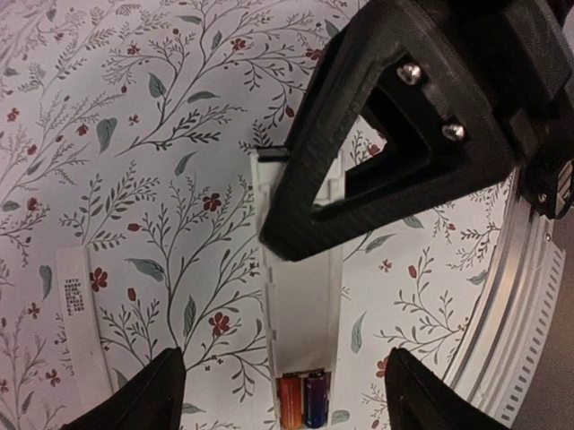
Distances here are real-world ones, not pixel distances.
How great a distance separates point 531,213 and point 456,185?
0.990 ft

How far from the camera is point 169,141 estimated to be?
0.753 feet

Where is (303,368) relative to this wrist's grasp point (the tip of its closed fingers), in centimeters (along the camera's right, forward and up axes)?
(0.8, 2.4, -1.4)

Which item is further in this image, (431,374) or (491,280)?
(491,280)

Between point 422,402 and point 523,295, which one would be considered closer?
point 422,402

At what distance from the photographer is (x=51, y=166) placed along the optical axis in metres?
0.21

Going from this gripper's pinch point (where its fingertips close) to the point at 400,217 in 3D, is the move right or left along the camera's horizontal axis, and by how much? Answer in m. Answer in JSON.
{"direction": "right", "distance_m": 0.035}

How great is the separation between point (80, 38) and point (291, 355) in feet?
1.17

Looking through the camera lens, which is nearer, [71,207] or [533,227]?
[71,207]

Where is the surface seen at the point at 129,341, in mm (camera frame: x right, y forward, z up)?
(-110, 185, -94)

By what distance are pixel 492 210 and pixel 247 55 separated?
0.29 m

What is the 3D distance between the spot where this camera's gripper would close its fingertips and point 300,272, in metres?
0.03

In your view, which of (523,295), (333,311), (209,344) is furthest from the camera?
(523,295)

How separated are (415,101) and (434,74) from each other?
0.01 metres

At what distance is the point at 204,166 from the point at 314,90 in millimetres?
142

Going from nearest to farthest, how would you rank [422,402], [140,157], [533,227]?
[422,402], [140,157], [533,227]

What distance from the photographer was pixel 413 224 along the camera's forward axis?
24.3 cm

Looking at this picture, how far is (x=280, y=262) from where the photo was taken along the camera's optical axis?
3.92 inches

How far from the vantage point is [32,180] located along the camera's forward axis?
0.661 feet

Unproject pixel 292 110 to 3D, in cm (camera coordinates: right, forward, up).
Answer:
(0.7, 25.4, 8.6)

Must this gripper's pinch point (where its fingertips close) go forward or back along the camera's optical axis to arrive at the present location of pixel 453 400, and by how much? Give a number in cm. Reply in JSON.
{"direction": "back", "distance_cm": 3.4}

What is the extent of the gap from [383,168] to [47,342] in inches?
10.10

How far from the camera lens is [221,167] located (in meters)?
0.23

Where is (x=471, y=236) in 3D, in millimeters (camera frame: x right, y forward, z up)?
(175, 251, -24)

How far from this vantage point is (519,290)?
0.800ft

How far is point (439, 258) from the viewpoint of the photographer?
0.24 m

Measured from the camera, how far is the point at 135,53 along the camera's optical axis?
0.25m
